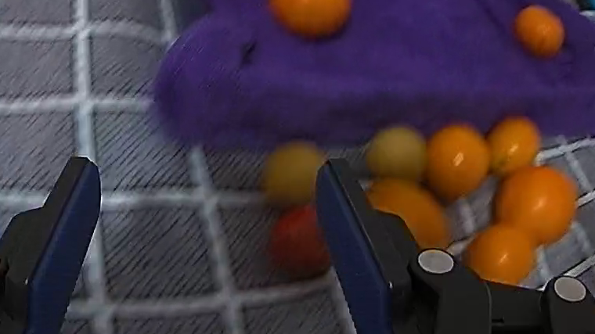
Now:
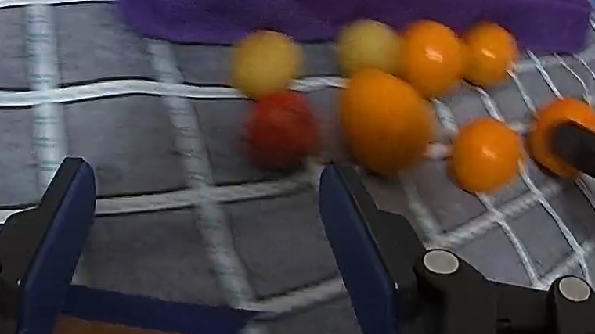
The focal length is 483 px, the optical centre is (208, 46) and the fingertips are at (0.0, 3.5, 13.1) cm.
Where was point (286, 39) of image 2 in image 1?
[317, 148]
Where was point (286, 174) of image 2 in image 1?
[306, 280]
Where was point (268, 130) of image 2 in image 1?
[293, 238]
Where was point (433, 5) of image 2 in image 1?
[463, 107]
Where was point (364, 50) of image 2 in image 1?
[393, 158]
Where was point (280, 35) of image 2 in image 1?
[312, 143]
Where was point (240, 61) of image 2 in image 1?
[271, 165]
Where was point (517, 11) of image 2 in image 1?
[545, 103]
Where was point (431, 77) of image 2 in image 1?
[455, 182]
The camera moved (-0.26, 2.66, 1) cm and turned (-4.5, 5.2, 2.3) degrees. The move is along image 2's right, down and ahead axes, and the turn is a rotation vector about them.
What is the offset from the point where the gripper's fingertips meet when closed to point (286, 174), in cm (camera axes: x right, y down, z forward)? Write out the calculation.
In image 1: (306, 280)
Lens distortion: too large to triangulate
Estimated depth: about 15.2 cm
Right of the camera: about 2.5 cm
Down from the camera: about 4.2 cm
From the fingertips = (right, down, depth) - fingertips = (2.5, 4.2, 15.2) - (0.0, 3.5, 13.1) = (2.5, 0.7, 2.1) cm
Would the fingertips close on that exact spot? no
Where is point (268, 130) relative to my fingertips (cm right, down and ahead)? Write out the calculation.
In image 1: (293, 238)
Lens distortion: too large to triangulate
Estimated depth: about 14.4 cm
Right of the camera = (x - centre x) * depth / focal length = (268 - 208) * 14.4 / 483 = 1.8 cm
Down from the camera = (y - centre y) * depth / focal length = (130 - 46) * 14.4 / 483 = 2.5 cm
From the fingertips = (right, down, depth) - fingertips = (1.8, 2.5, 14.4) - (0.0, 3.5, 13.1) = (1.8, -1.0, 1.3) cm
Would the fingertips close on that exact spot? no
